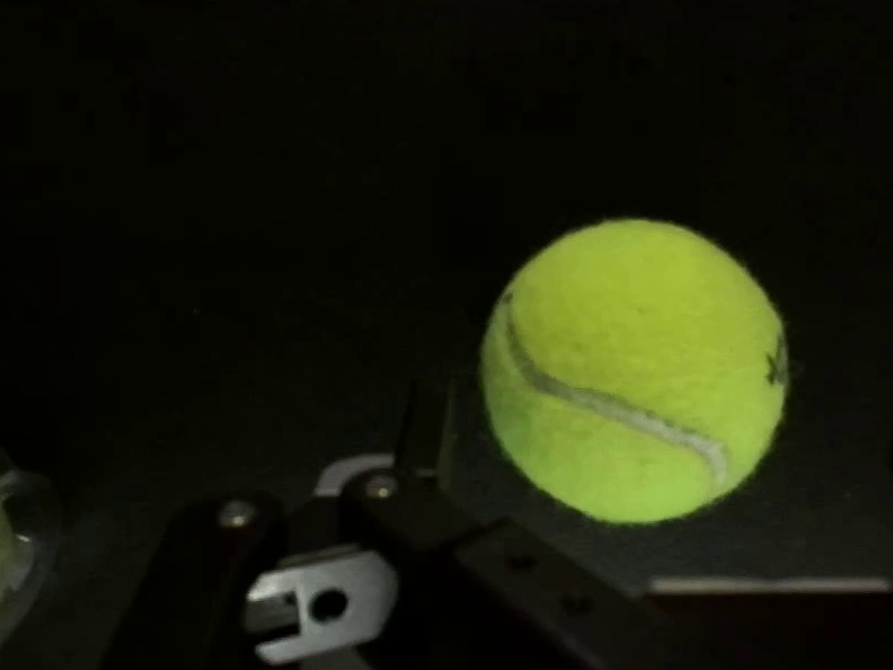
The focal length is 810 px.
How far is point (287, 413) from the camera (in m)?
0.213
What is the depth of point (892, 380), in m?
0.234
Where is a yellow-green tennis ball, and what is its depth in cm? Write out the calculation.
Position in the image: (633, 342)
Endpoints: (506, 290), (763, 453)
Span in pixels = sqrt((763 - 506)^2 + (453 - 290)^2) = 304 px
True span ≈ 6.3 cm
Distance from the camera = focal length * true span / span in pixels = 810 * 6.3 / 304 = 16.8 cm
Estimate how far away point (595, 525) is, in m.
0.229
